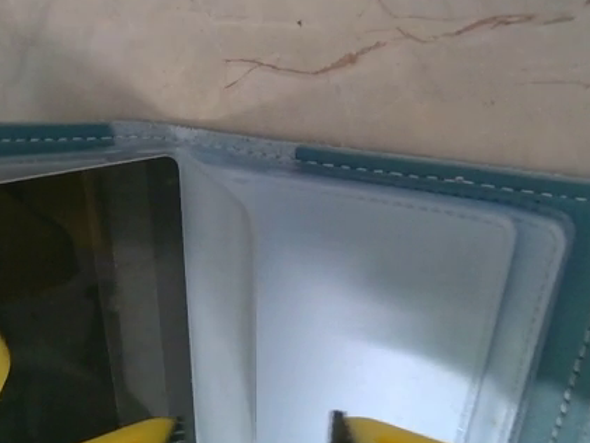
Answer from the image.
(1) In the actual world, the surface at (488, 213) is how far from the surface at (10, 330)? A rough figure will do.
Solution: 4 in
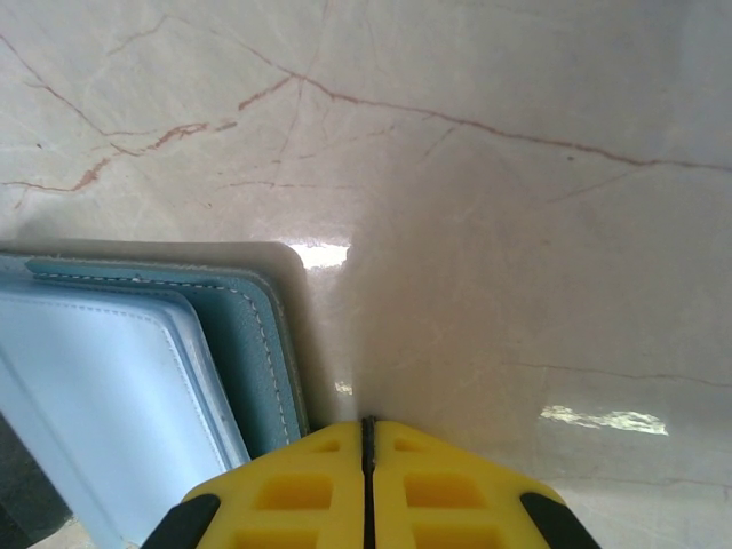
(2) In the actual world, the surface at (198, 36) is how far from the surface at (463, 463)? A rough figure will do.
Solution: 3 in
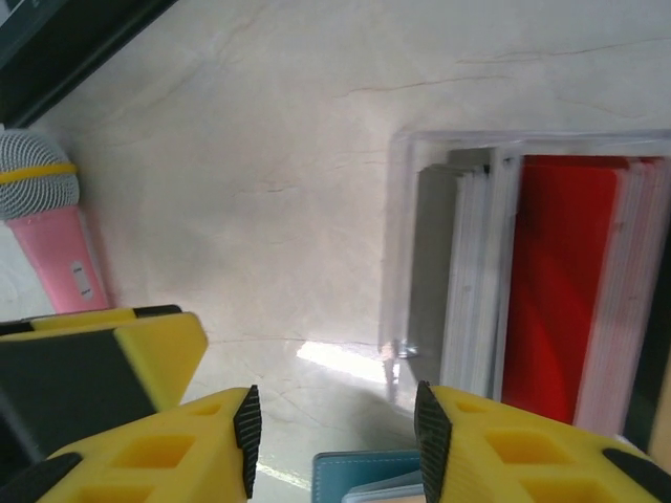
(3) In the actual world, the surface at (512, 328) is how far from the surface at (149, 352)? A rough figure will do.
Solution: 5 in
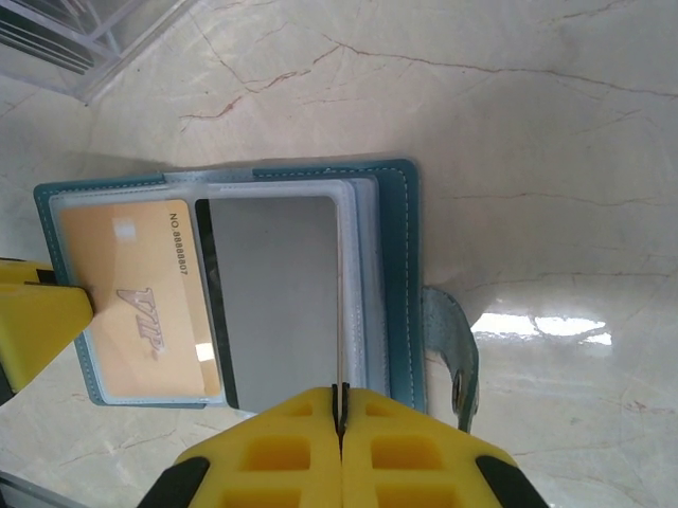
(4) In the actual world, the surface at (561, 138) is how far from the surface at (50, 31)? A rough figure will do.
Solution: 6 in
